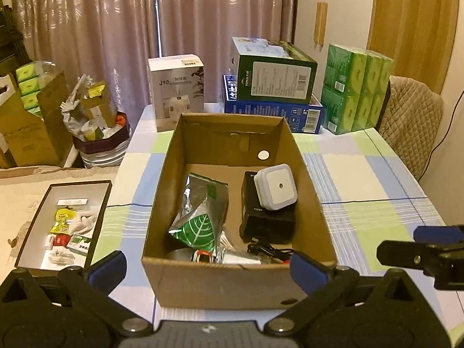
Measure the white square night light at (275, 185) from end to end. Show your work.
Physical span: about 6.4 cm
Endpoints: (270, 166), (281, 208)
Span in the image = sqrt((281 - 270)^2 + (208 - 166)^2) = 43 px
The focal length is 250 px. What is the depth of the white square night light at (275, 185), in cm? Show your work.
Depth = focal length * physical span / span in the image = 250 * 6.4 / 43 = 37.2 cm
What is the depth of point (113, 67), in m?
1.430
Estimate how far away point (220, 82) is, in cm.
155.6
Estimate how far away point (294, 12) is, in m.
1.168
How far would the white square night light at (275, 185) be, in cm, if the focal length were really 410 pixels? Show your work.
Depth = focal length * physical span / span in the image = 410 * 6.4 / 43 = 61.0 cm
